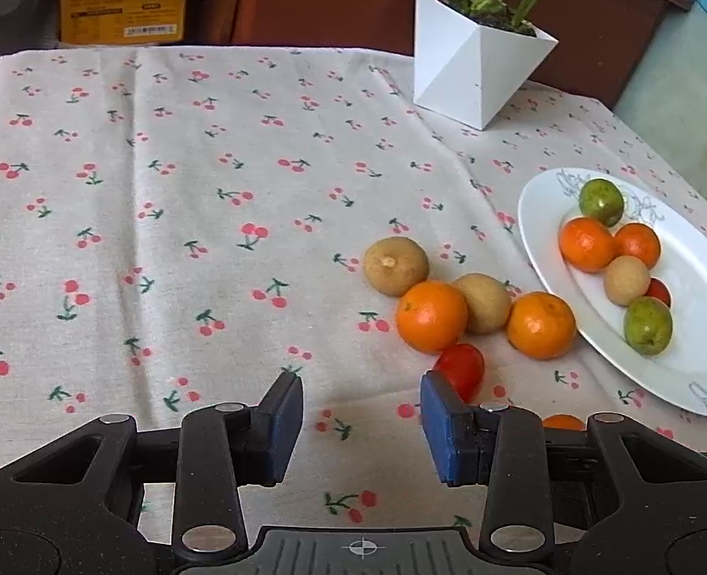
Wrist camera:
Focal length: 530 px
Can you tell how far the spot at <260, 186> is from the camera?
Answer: Around 0.261m
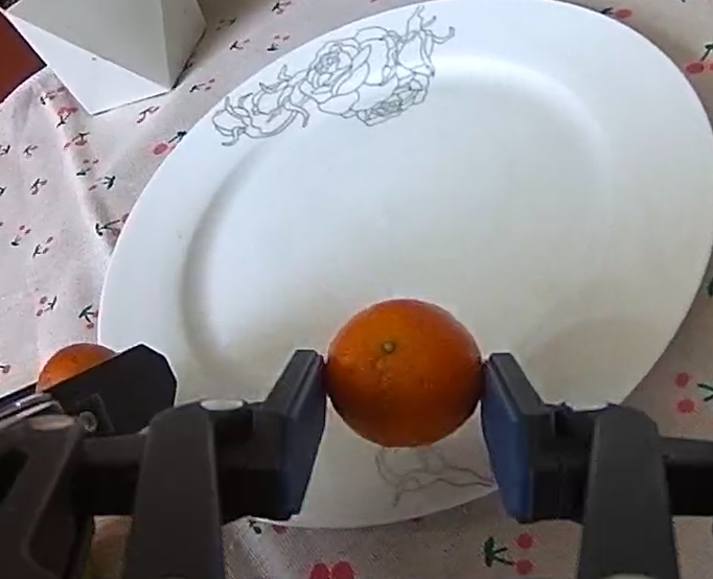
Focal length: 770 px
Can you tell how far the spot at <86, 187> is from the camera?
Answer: Around 0.333m
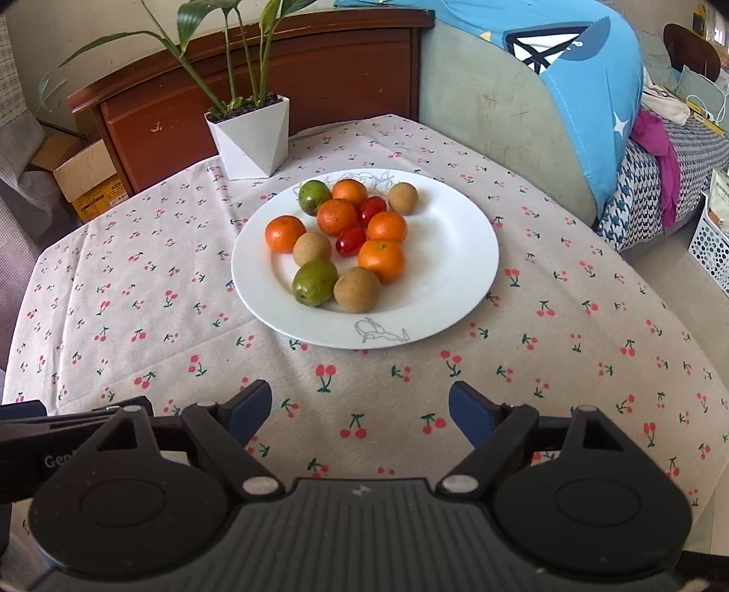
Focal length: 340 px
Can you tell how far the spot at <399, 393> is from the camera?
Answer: Around 0.187m
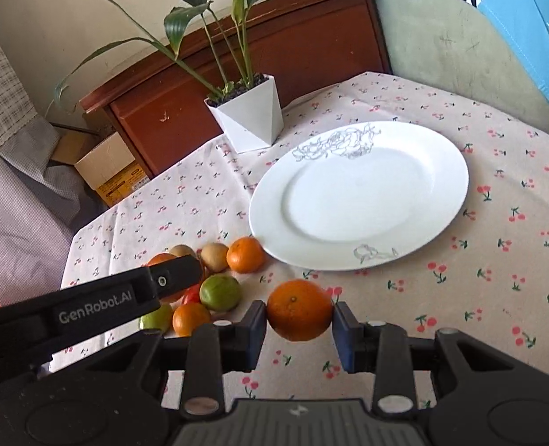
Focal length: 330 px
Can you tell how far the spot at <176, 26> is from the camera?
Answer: Around 0.227m
